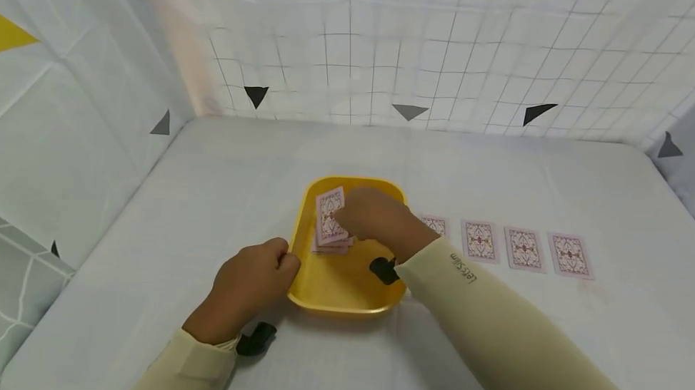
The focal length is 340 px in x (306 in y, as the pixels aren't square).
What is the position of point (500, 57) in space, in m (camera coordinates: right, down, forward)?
(0.275, -0.274, 0.590)

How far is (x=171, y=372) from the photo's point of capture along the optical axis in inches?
13.22

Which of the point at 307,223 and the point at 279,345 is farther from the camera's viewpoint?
the point at 307,223

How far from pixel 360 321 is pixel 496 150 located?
0.489 meters

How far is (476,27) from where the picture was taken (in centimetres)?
54.7

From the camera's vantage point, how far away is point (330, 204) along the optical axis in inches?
20.16

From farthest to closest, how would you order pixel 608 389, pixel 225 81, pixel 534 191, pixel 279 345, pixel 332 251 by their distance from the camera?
pixel 225 81
pixel 534 191
pixel 332 251
pixel 279 345
pixel 608 389

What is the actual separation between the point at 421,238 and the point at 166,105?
1.917 ft

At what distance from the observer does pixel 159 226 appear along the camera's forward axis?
56.7 centimetres

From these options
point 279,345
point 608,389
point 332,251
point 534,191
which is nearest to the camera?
point 608,389

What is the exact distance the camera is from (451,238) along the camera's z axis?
1.833 feet

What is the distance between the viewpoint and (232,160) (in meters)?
0.691

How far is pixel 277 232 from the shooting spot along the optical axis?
1.845 ft

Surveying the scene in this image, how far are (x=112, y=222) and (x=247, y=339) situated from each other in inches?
13.39

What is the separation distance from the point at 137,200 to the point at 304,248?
320 millimetres

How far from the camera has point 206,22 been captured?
1.949 ft

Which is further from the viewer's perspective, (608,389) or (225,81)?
(225,81)

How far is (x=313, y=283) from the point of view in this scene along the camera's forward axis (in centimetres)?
50.2

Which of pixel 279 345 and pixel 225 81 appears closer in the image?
pixel 279 345

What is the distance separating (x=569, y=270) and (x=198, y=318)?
52.8 centimetres

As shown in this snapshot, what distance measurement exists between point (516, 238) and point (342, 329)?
32.8 cm

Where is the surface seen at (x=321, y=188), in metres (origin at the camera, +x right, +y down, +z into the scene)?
(-0.042, -0.012, 0.548)

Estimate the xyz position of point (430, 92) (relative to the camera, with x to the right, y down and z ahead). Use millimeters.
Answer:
(169, -228, 672)
